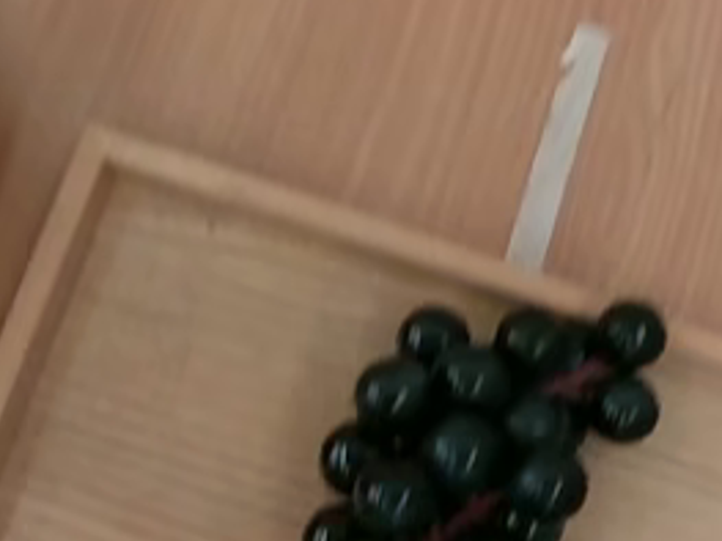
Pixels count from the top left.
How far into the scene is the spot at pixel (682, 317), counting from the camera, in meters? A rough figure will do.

0.33

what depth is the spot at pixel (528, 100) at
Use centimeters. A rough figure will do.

35

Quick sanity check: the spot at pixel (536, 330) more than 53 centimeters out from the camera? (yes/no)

no

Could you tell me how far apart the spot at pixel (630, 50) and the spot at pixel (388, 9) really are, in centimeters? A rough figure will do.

8

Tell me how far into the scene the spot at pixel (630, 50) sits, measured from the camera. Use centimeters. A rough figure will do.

35

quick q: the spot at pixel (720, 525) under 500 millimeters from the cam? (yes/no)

yes

